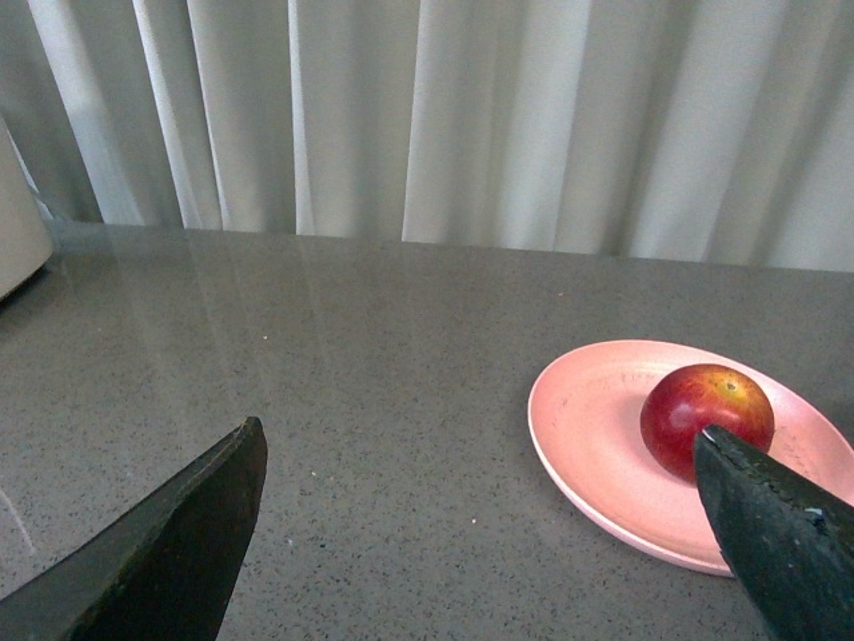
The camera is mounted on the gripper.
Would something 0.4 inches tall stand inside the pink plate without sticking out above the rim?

Yes.

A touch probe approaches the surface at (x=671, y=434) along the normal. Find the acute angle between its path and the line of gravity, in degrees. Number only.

77

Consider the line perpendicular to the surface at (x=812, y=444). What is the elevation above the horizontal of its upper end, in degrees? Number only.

46

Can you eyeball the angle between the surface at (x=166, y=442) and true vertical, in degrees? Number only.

90

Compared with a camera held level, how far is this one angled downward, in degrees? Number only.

31

